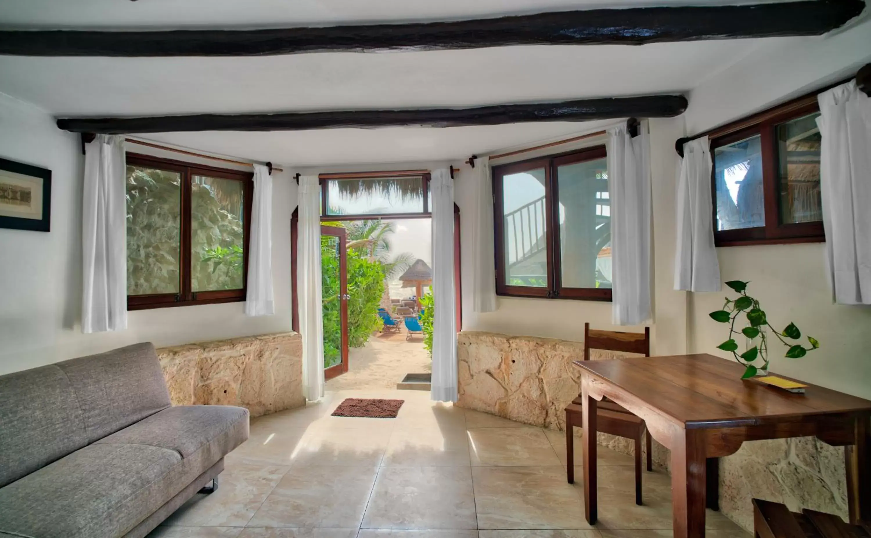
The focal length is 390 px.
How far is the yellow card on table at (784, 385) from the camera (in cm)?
158.7
